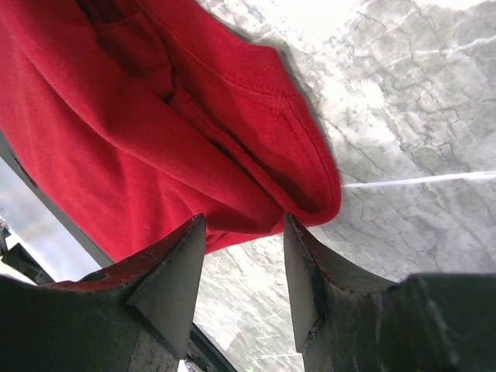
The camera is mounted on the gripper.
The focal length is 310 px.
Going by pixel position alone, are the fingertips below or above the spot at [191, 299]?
Above.
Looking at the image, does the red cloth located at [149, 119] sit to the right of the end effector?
No.
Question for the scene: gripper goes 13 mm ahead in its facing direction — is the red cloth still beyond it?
Yes.
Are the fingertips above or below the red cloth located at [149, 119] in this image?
Below.
